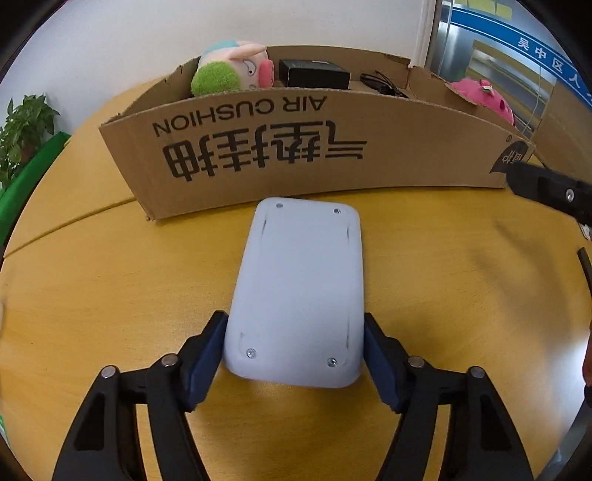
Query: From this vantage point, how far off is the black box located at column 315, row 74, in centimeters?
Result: Roughly 26.1 centimeters from the viewpoint.
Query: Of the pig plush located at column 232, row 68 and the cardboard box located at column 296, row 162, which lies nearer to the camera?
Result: The cardboard box is closest.
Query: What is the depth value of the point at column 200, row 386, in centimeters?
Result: The depth is 7.0 centimeters.
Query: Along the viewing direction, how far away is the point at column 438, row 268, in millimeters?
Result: The camera is 139 millimeters from the point at column 438, row 268.
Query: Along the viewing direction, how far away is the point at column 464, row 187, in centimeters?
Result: Depth: 19.0 centimeters.
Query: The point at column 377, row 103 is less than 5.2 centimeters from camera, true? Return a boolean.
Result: false
